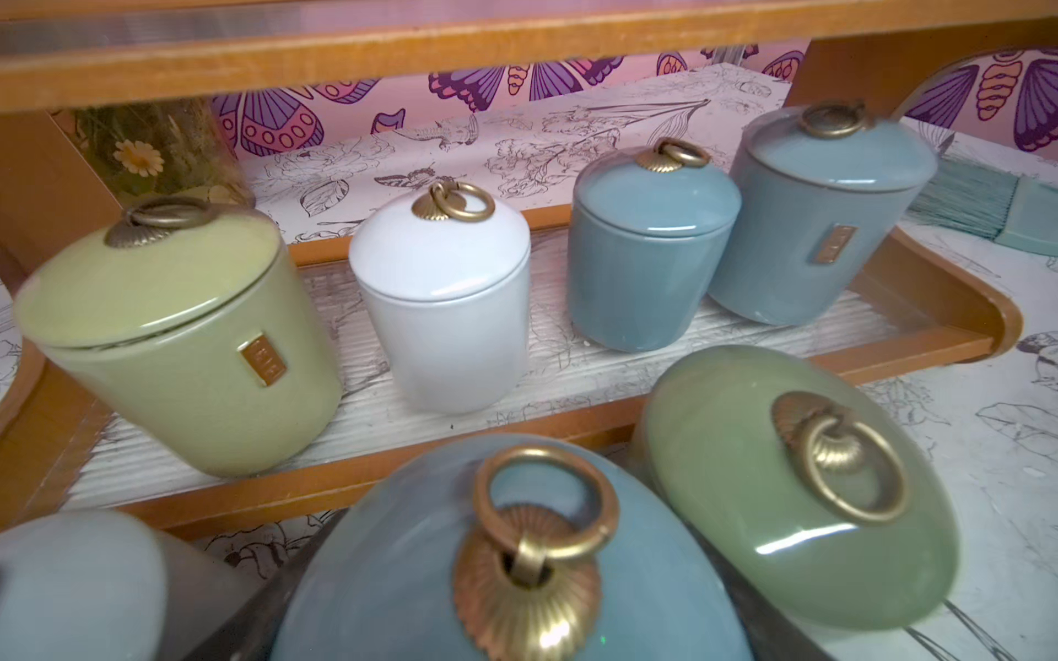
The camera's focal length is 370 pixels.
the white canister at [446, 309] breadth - 6.6 centimeters
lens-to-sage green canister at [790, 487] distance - 8.9 centimeters
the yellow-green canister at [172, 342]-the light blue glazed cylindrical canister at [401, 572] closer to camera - the light blue glazed cylindrical canister
